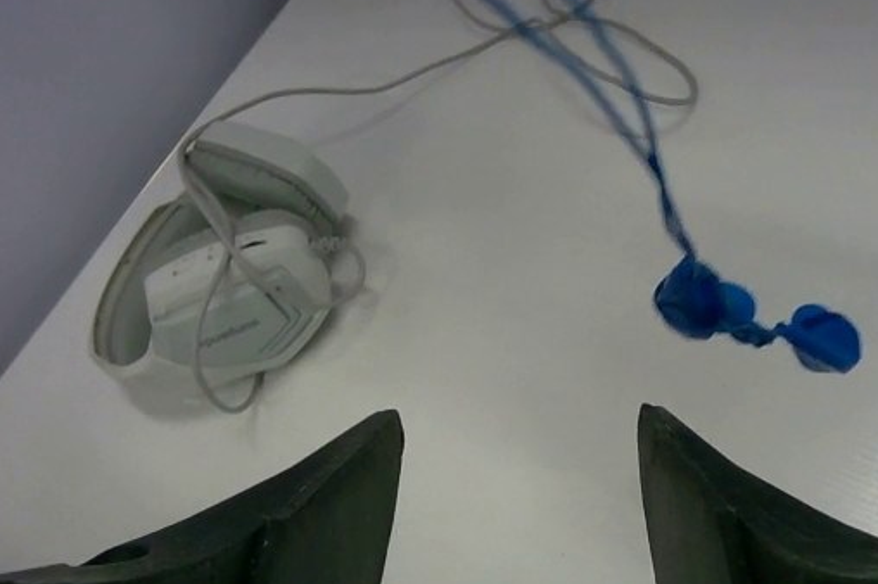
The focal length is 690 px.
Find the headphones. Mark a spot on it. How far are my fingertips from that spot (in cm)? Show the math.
Where the fingertips would meet: pixel (518, 425), depth ≈ 14.9 cm
Headphones: pixel (180, 313), depth ≈ 37.6 cm
Ahead = object depth - fingertip depth = 37.6 - 14.9 = 22.7 cm
Right of the fingertips ≈ -19.6 cm
Down from the fingertips ≈ -3.2 cm
Distance = sqrt(ahead^2 + right^2 + down^2) = sqrt(22.7^2 + (-19.6)^2 + (-3.2)^2) = 30.2 cm
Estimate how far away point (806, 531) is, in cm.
8.0
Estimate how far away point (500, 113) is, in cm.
48.2
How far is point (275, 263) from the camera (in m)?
0.387
